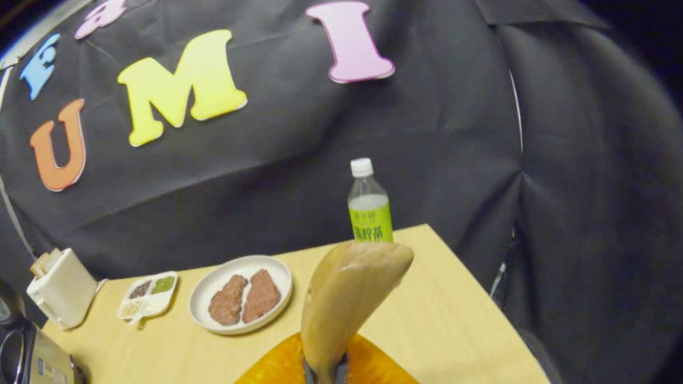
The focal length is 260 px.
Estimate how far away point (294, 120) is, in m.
0.543
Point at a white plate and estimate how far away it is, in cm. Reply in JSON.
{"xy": [245, 266], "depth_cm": 50.4}
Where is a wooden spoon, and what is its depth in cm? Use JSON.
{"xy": [360, 271], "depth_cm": 8.2}
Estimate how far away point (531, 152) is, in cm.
50.6
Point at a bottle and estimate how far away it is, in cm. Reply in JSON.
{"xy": [367, 198], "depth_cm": 35.0}
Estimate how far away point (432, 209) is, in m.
0.653
